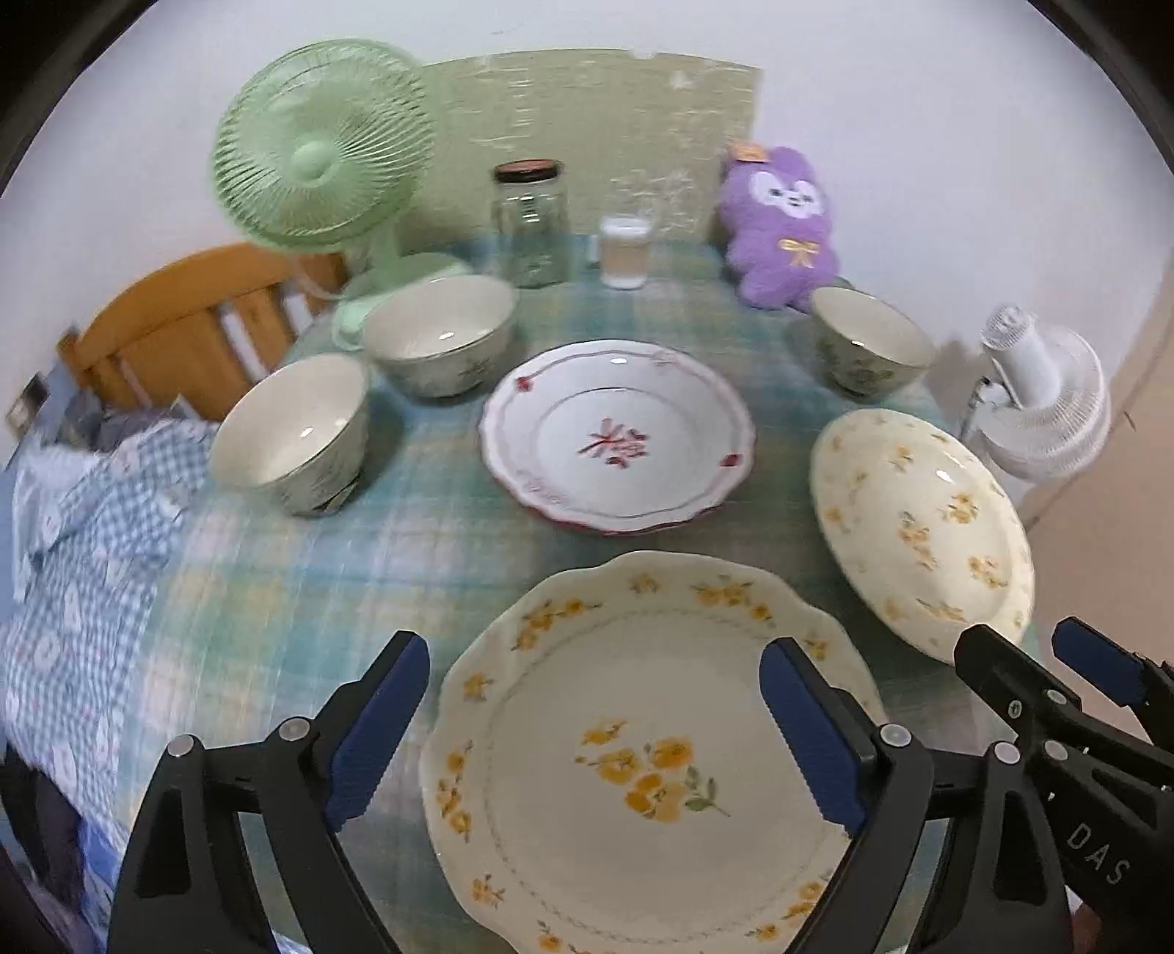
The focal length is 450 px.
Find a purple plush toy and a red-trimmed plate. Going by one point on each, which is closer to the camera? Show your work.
Purple plush toy: at (772, 207), depth ≈ 37.5 cm
Red-trimmed plate: at (605, 435), depth ≈ 31.0 cm
Depths: 31.0 < 37.5
Closer to the camera: red-trimmed plate
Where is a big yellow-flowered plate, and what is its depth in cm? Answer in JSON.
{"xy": [617, 796], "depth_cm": 17.7}
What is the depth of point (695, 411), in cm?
31.3
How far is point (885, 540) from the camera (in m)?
0.259
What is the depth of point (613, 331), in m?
0.398
